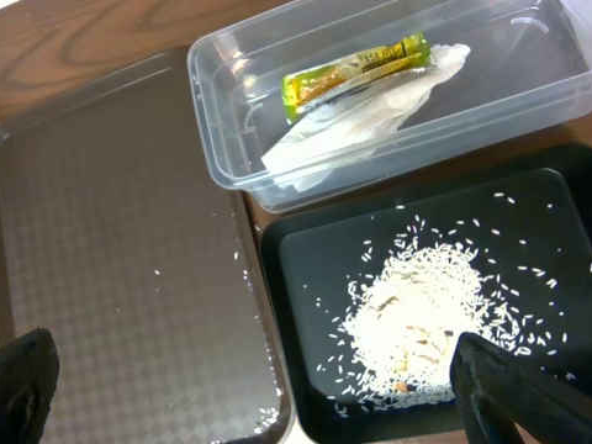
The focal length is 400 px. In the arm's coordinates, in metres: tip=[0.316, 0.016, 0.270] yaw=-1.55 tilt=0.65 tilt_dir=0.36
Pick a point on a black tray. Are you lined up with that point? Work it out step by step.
Black tray: at (580, 233)
Going straight down, the gripper lands at: (326, 314)
Offset right in the image ≈ 0.204 m
Offset up in the image ≈ 0.066 m
Image right, in the arm's axes = (cos(yaw), sin(yaw)) = (cos(-1.55), sin(-1.55)) = (0.021, -1.000)
Image up, in the arm's axes = (-sin(yaw), cos(yaw)) = (1.000, 0.021)
Move = offset right · image right + offset up · image up = 0.204 · (0.021, -1.000) + 0.066 · (1.000, 0.021) = (0.070, -0.203) m
Goal = tip + move = (0.316, 0.016) + (0.070, -0.203) = (0.386, -0.187) m
Distance to move = √(0.070² + (-0.203)²) = 0.215 m
Lined up (within 0.02 m)? 0.215 ≥ 0.02, so no
